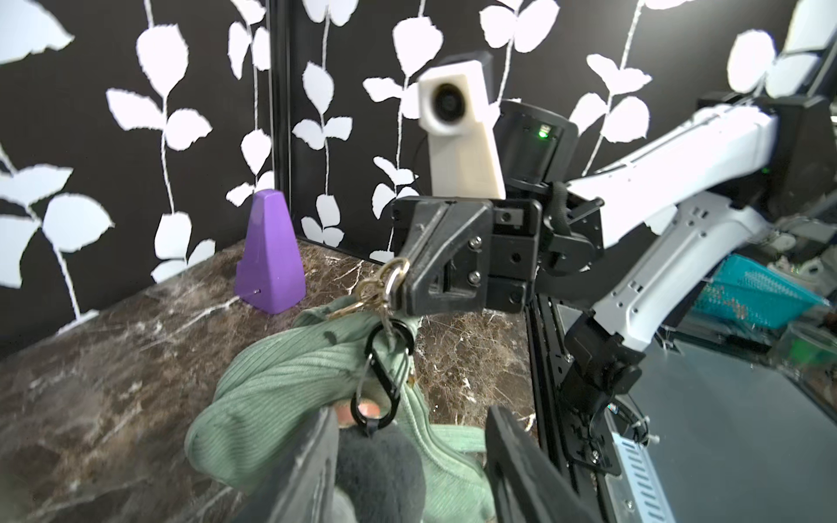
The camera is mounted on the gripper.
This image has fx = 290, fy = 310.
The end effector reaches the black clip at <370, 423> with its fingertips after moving 1.9 cm left, 4.1 cm down and 2.7 cm forward.
